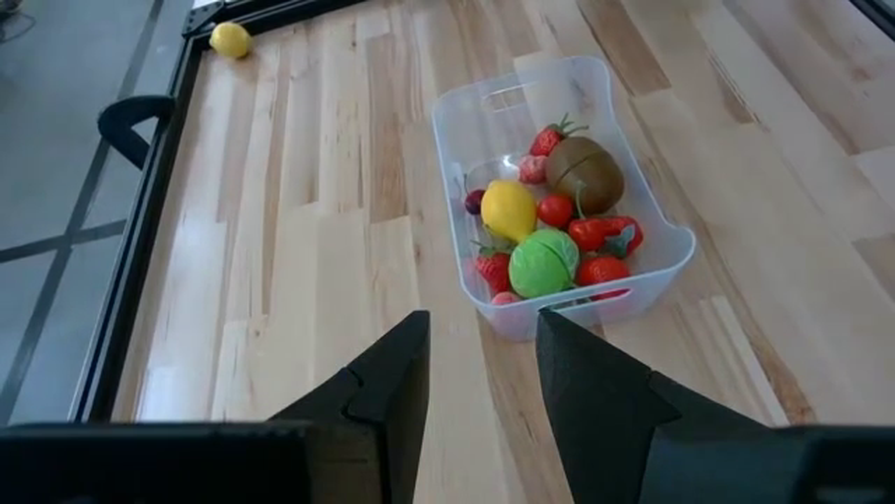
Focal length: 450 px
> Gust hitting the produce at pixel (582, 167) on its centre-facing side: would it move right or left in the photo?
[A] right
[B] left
[A] right
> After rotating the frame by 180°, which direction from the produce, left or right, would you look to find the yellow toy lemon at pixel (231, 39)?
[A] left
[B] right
[B] right
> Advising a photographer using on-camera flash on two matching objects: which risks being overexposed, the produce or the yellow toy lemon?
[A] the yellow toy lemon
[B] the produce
[B] the produce
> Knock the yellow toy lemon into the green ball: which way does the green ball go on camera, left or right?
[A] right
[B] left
[A] right
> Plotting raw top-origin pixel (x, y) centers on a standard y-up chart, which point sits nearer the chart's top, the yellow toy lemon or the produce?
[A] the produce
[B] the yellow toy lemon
[A] the produce
